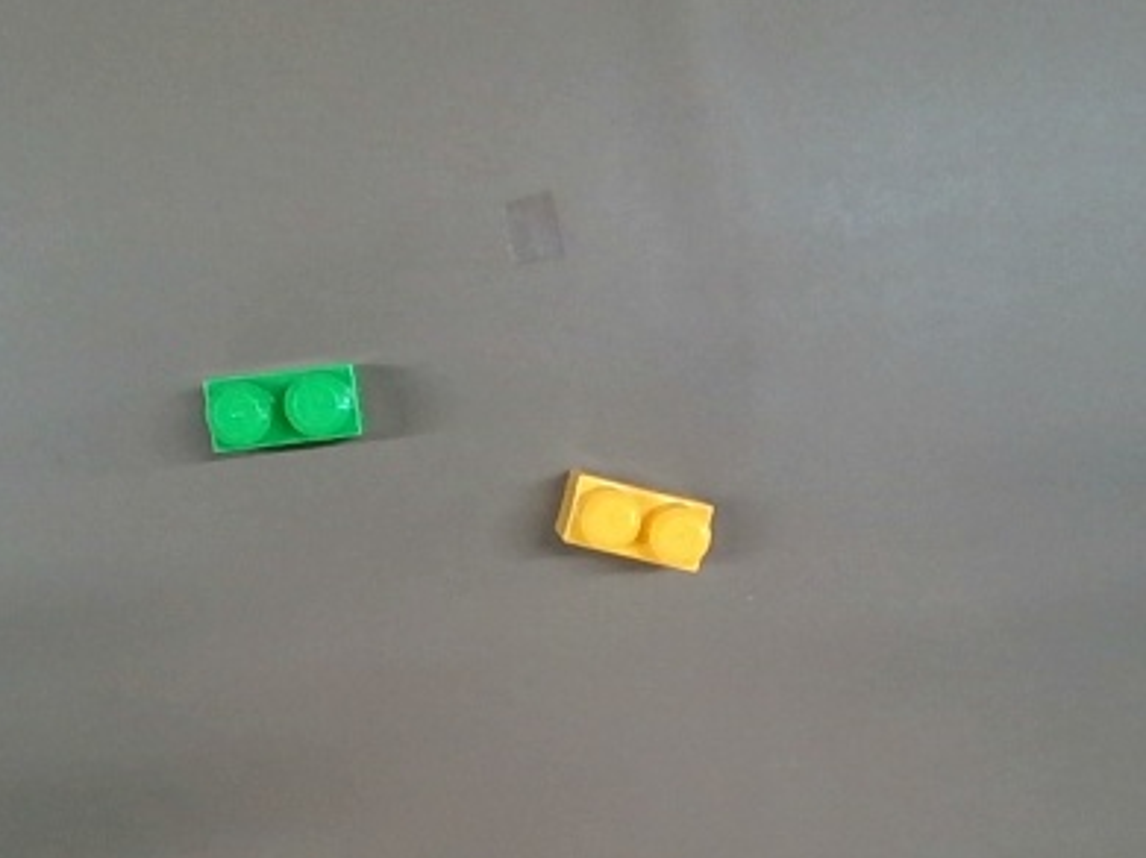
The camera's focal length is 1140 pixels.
1. Is the green two-stud brick at pixel (295,404) narrow enough to fit between gripper fingers opened all the way to 6cm?
a) No
b) Yes
b
2. Must the green two-stud brick at pixel (295,404) go left or right to be in the horizontal centre of the picture?
a) left
b) right
b
